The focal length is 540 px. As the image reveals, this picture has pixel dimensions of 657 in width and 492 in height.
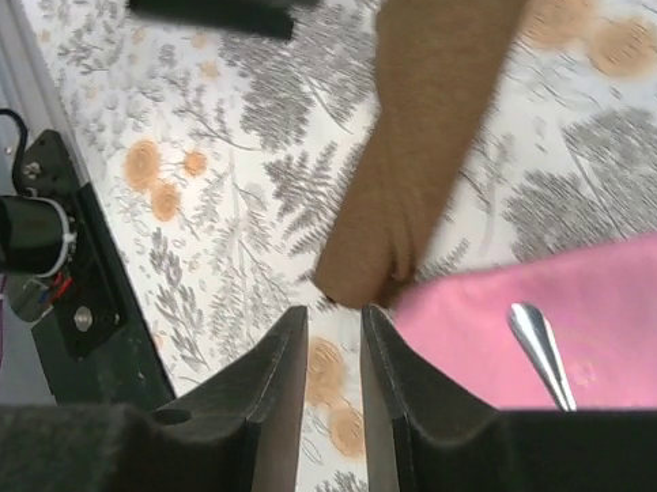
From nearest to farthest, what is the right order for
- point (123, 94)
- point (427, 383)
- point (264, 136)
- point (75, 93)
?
point (427, 383) → point (264, 136) → point (123, 94) → point (75, 93)

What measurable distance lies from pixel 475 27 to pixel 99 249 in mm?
329

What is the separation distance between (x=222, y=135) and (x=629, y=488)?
14.59 inches

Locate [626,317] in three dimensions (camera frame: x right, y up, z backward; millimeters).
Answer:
(136, -33, -240)

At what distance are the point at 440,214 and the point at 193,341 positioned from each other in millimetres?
201

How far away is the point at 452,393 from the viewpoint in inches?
3.37

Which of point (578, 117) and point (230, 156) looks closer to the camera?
point (578, 117)

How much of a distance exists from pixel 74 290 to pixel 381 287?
284mm

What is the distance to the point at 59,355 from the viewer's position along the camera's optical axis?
17.84 inches

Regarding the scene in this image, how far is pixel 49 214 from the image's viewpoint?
0.423 metres

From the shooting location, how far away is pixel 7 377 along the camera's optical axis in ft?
1.602

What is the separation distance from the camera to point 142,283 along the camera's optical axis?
1.334ft

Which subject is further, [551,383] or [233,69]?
[233,69]

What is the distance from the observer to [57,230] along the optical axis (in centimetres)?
42.4

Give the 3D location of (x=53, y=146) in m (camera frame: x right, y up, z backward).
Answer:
(-0.240, 0.087, -0.468)

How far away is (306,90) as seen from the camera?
0.344m

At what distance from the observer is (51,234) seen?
1.376ft

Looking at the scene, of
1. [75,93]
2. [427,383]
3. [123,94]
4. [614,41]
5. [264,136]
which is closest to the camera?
[427,383]

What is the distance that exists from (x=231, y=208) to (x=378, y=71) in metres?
0.143

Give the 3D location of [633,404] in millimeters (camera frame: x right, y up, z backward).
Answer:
(139, -72, -239)

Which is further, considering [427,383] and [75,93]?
[75,93]

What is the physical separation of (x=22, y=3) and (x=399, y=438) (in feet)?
1.976

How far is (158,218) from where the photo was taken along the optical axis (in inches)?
15.89
